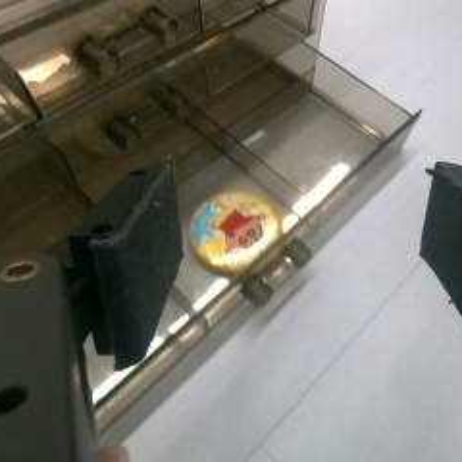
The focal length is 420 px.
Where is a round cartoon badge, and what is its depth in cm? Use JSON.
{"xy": [237, 218], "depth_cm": 20.2}
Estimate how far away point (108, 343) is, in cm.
8.1
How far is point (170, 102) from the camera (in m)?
0.17
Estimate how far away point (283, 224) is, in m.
0.20
